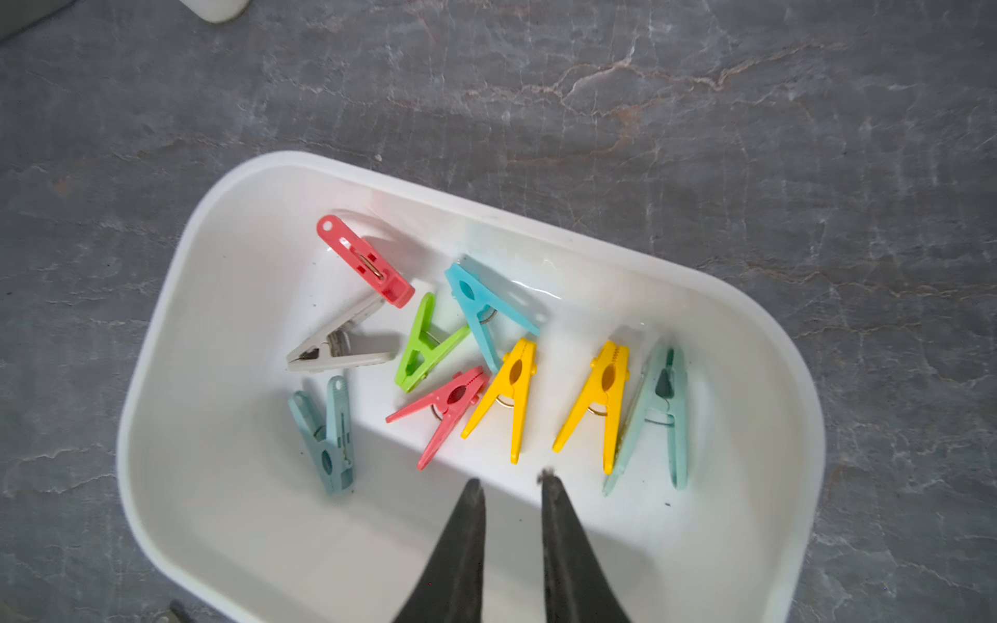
100 mm forward along the gripper axis — would that still leave it short of the box located at (162, 335)? -> Nope
Left or right of the claw is the box located at (162, 335)? -> left
